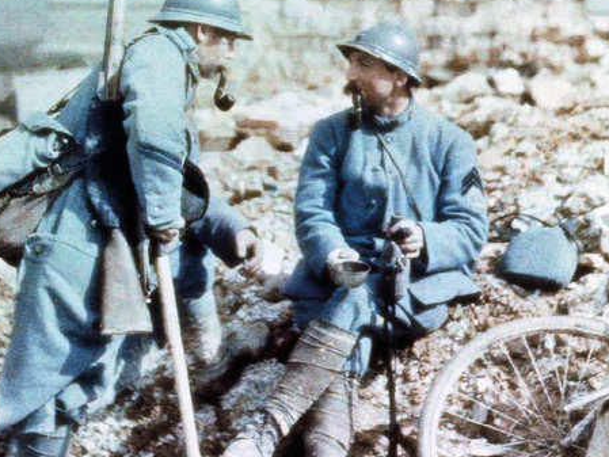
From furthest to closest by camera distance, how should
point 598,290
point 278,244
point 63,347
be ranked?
point 278,244
point 598,290
point 63,347

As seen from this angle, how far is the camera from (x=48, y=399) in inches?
155

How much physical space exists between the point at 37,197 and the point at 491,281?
1.97 meters

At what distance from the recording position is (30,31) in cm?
941

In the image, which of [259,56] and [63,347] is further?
[259,56]

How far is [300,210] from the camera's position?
4.48 metres

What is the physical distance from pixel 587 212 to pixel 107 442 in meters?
2.35

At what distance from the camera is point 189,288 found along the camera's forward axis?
4.49 meters

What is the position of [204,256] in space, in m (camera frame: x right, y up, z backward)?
(-0.39, -0.11, -4.47)

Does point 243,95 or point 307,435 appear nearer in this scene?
point 307,435

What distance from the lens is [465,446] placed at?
4.33m

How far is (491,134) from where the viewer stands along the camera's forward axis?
6481 millimetres

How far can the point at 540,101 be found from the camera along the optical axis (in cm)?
704

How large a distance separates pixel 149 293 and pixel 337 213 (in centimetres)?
95

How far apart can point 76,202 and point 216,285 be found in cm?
149

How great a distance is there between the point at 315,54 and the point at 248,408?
15.0ft

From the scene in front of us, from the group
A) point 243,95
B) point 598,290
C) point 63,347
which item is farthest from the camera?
point 243,95

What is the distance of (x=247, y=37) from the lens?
4287 millimetres

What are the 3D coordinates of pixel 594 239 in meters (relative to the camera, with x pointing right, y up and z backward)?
(1.26, -0.05, -4.91)

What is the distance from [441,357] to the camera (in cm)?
466

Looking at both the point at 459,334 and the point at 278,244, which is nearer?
the point at 459,334

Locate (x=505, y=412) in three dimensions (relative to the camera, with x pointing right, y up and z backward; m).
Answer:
(0.78, -0.72, -4.40)

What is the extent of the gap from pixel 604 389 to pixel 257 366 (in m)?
1.65
